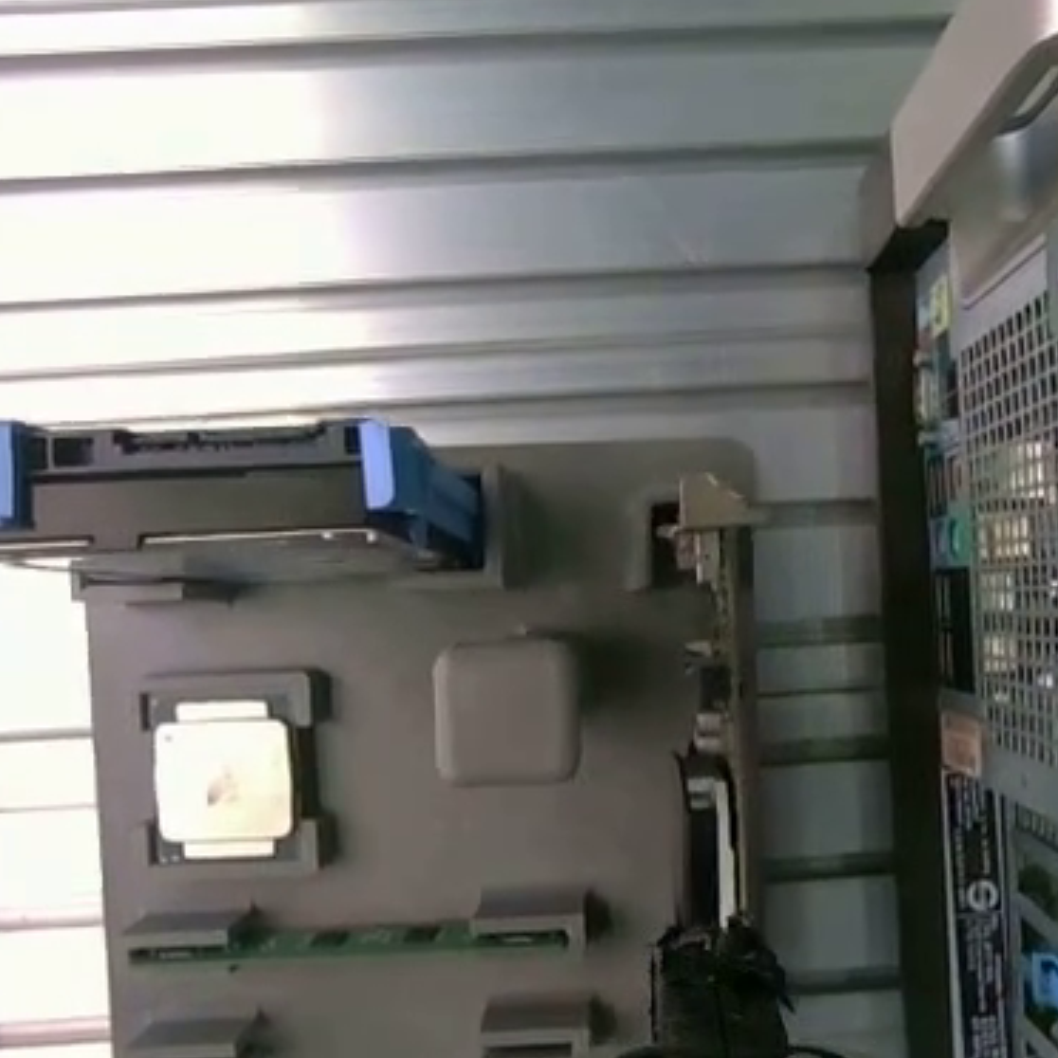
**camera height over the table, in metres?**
about 0.364 m

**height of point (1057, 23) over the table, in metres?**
about 0.159 m

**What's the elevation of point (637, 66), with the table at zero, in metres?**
about 0.000 m

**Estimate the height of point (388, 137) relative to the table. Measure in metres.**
about 0.000 m

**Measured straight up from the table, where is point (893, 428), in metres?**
about 0.016 m

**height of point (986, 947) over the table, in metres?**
about 0.016 m

